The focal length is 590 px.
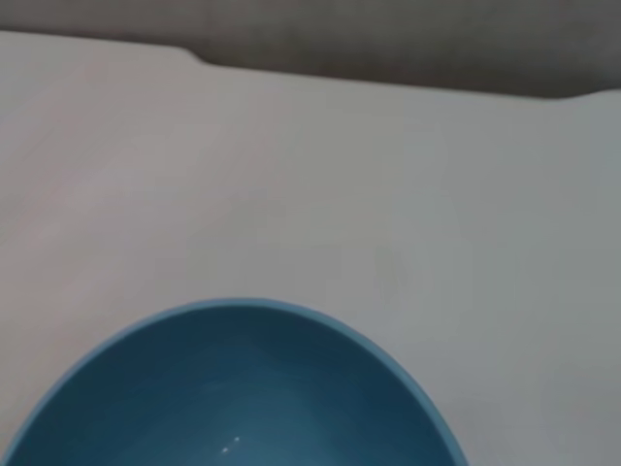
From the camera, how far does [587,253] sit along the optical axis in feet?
1.172

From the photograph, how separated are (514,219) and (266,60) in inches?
11.94

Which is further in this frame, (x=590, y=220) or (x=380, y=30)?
(x=380, y=30)

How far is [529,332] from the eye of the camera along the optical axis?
32.8 centimetres

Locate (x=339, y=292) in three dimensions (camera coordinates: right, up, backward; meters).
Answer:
(0.013, -0.035, -0.354)

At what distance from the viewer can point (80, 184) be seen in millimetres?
429

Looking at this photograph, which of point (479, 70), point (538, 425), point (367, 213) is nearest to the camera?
point (538, 425)

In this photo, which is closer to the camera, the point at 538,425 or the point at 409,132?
the point at 538,425

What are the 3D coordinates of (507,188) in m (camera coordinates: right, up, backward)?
(0.128, 0.031, -0.397)

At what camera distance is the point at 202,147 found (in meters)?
0.449

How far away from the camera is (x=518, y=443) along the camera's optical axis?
293 mm

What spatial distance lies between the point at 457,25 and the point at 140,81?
27.5 cm

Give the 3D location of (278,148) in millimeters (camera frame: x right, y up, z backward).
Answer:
(-29, 65, -442)

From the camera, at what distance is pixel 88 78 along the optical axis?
1.709ft

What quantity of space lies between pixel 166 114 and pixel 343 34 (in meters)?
0.174

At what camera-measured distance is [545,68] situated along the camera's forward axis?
19.52 inches

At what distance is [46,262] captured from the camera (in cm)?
38.4

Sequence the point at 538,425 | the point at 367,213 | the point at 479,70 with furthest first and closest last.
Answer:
the point at 479,70, the point at 367,213, the point at 538,425

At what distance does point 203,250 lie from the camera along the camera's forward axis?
0.382 meters

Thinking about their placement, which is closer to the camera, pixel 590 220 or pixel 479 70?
pixel 590 220

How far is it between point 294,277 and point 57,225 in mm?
171

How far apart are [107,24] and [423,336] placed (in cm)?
45.1

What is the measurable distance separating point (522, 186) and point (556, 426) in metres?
0.165
